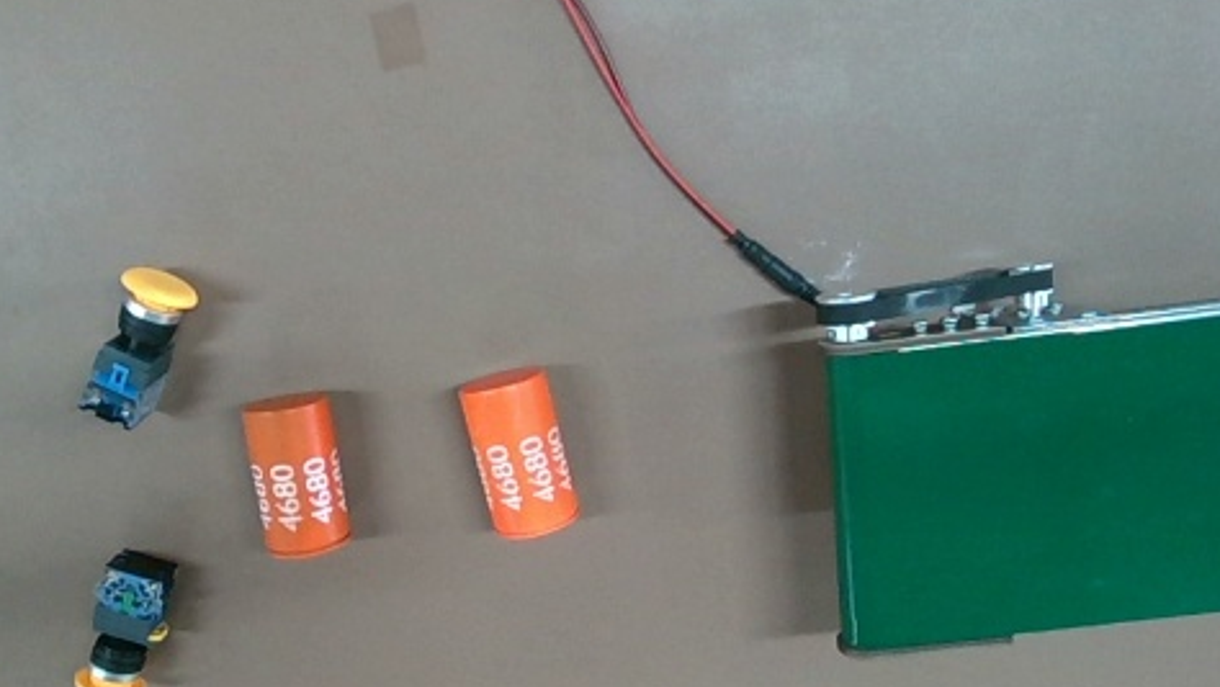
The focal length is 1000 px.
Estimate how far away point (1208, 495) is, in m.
0.47
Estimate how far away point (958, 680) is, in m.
0.56
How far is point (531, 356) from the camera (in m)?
0.54
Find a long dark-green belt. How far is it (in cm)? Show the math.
Pixel: (1059, 461)
Opposite edges: (1054, 324), (1077, 624)
Size in the image = sqrt((1077 - 1054)**2 + (624 - 324)**2) = 301 px
Real size ~ 14.8 cm
Depth = focal length * real size / size in the image = 1000 * 14.8 / 301 = 49.2 cm
